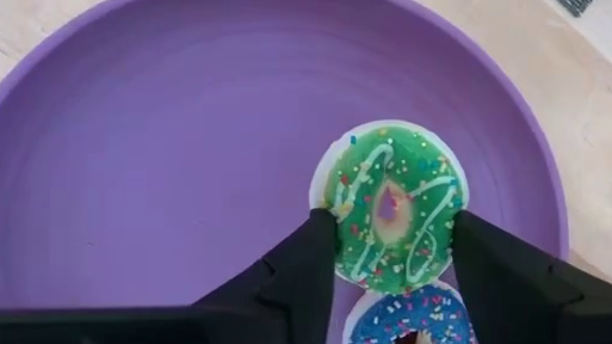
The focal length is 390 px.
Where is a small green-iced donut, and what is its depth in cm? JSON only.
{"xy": [391, 167], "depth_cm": 10.0}
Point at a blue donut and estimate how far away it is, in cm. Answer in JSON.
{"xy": [407, 333], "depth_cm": 13.9}
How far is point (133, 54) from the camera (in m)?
0.11
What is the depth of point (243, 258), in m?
0.14
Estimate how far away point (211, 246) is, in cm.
13.6
